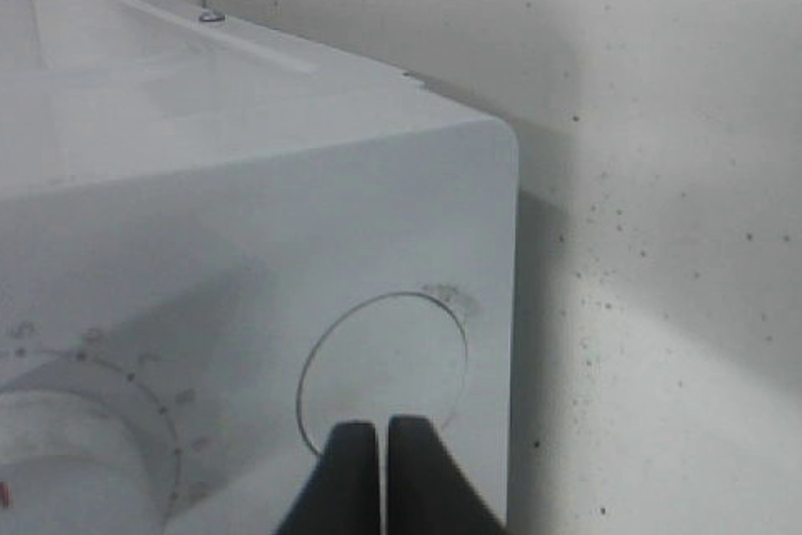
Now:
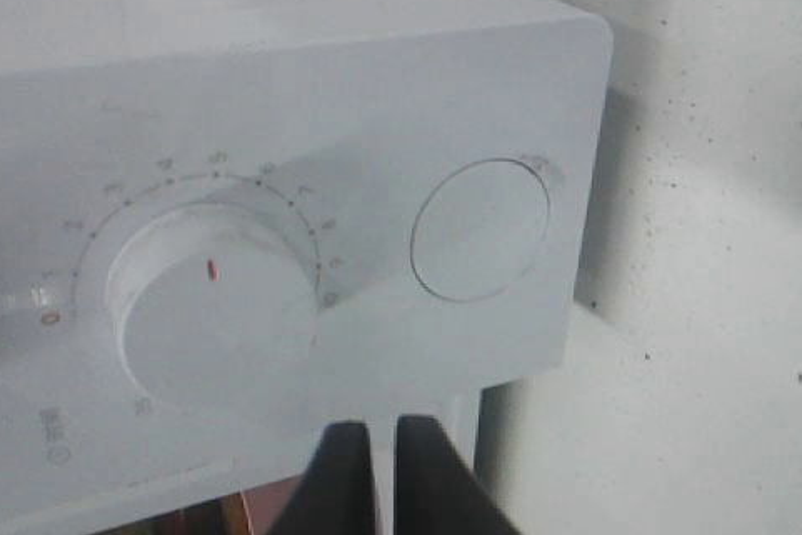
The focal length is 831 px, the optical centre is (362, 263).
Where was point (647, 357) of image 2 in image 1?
[603, 511]
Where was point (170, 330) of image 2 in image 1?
out of view
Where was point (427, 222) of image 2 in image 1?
[316, 378]
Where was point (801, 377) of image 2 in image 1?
out of view
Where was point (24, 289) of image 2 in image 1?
out of view
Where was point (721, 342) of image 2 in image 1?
[687, 493]
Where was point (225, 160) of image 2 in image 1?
[31, 335]
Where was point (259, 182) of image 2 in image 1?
[82, 355]
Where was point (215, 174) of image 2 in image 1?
[19, 353]
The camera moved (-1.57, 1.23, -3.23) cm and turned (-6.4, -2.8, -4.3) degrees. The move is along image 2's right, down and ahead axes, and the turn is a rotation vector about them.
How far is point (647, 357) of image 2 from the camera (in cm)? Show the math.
Same point in image 1: (603, 511)
Lens distortion: small
Without the rotation = (603, 511) rotated by (6.4, 2.8, 4.3) degrees = (625, 434)
Shift in y = 434 - 357 = 77 px
Pixels from centre = 434 - 263 = 171 px
Depth = (focal length * move down - pixels from centre * move ahead) / shift = (831 * 1.23 - 171 * (-3.23)) / 77 = (1022.13 - (-552.33)) / 77 = 1574.46 / 77 = 20.4 cm
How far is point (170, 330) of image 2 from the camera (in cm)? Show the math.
Same point in image 1: out of view, so can't triangulate
Depth by eye: about 14.7 cm
